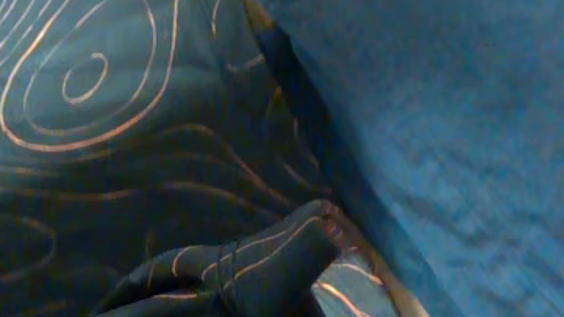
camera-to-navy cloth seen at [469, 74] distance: 204 mm.
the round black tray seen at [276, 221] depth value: Round black tray not found.
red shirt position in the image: No red shirt in this image.
